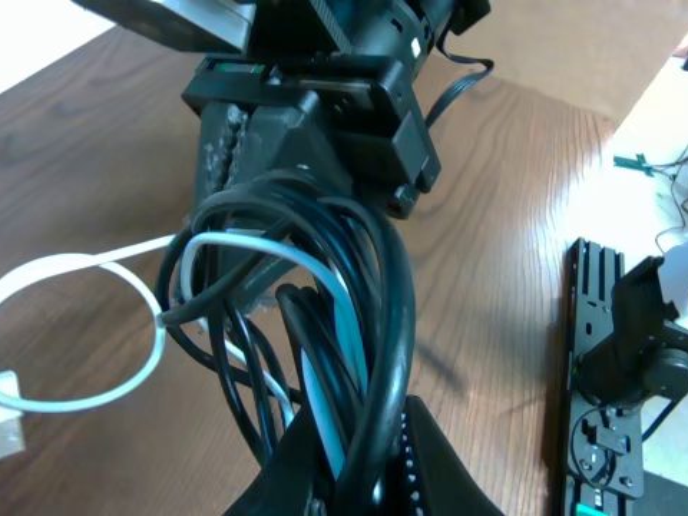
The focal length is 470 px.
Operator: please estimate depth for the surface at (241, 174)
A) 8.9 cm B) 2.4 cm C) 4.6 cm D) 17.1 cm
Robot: D) 17.1 cm
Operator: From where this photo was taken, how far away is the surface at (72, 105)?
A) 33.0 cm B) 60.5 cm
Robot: B) 60.5 cm
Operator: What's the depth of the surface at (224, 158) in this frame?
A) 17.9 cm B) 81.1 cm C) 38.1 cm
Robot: A) 17.9 cm
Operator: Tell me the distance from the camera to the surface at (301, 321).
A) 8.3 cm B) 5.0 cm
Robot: A) 8.3 cm
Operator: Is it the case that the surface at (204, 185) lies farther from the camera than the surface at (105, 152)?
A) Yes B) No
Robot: B) No
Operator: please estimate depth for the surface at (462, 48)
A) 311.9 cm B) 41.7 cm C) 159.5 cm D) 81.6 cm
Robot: D) 81.6 cm
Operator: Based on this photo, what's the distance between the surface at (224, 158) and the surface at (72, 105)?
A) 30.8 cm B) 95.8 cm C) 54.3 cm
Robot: C) 54.3 cm
